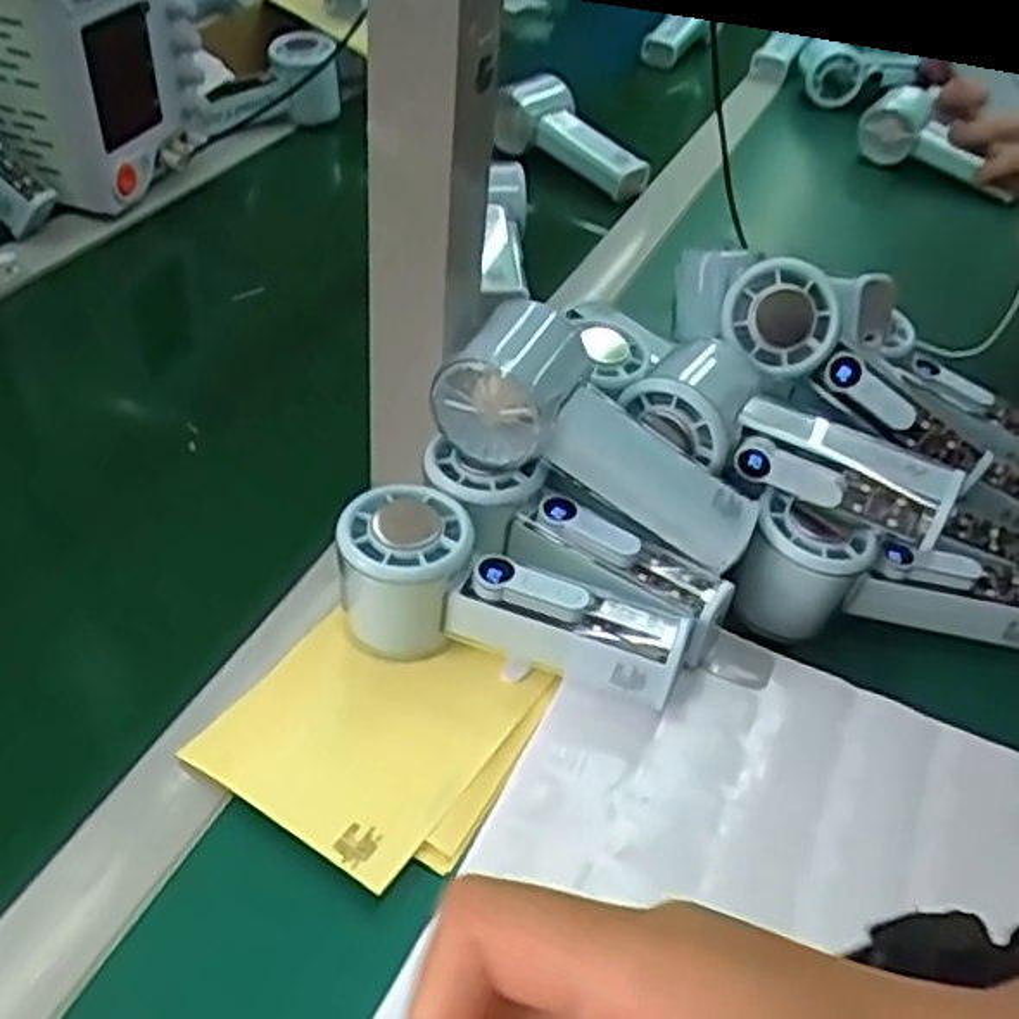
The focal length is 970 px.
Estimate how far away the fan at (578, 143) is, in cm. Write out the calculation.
Edges: (497, 101), (650, 168)
Actual size ≈ 14.4 cm
Size in pixels = √((650 - 497)² + (168 - 101)²) = 167 px
Distance = focal length × actual size / size in pixels = 970 × 14.4 / 167 = 83.6 cm
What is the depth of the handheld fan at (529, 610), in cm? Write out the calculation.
Edges: (338, 558), (688, 626)
Actual size ≈ 15.5 cm
Size in pixels = √((688 - 338)² + (626 - 558)²) = 357 px
Distance = focal length × actual size / size in pixels = 970 × 15.5 / 357 = 42.1 cm
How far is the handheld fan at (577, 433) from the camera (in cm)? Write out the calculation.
Edges: (475, 334), (719, 575)
Actual size ≈ 15.8 cm
Size in pixels = √((719 - 475)² + (575 - 334)²) = 343 px
Distance = focal length × actual size / size in pixels = 970 × 15.8 / 343 = 44.7 cm
